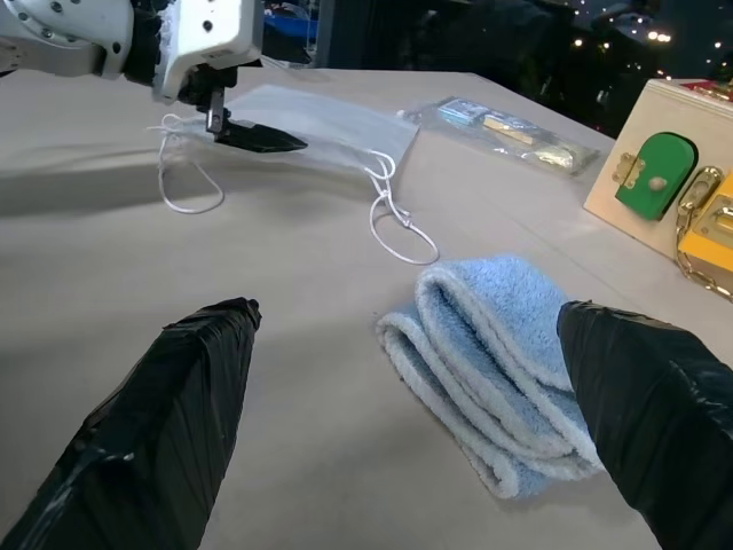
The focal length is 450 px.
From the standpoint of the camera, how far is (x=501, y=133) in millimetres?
585

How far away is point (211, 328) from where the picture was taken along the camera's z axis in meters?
0.08

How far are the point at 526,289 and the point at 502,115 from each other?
0.45m

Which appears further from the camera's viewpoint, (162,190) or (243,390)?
(162,190)

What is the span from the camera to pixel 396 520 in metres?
0.18

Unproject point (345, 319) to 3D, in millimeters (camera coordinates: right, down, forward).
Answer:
(-10, 26, 269)

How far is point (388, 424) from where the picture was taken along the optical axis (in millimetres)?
216

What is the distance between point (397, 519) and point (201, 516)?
0.13m

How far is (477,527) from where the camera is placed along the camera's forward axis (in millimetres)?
182

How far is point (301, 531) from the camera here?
169mm

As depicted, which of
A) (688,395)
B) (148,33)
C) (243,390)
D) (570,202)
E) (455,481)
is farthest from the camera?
(570,202)

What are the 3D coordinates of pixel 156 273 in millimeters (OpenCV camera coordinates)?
(-124, -1, 271)

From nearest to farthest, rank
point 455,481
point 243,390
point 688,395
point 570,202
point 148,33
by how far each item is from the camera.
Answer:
1. point 688,395
2. point 243,390
3. point 455,481
4. point 148,33
5. point 570,202

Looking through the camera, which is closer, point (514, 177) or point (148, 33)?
point (148, 33)

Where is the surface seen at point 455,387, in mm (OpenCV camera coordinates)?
(46, 56, 222)

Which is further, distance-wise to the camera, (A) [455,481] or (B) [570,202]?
(B) [570,202]

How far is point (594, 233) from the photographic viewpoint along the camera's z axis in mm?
425

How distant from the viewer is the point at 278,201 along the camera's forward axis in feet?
1.18

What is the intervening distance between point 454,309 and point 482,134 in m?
0.41

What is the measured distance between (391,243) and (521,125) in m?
0.38

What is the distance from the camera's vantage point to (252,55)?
0.928ft

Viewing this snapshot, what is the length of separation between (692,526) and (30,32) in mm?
352

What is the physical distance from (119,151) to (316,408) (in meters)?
0.29
